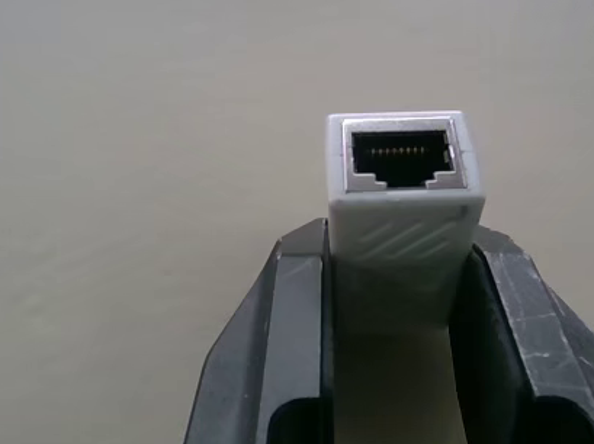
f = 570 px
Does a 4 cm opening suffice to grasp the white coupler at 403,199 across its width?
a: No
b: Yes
b
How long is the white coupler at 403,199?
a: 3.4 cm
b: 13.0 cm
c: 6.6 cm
a
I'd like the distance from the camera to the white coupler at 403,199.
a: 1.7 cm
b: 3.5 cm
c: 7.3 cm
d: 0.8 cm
c
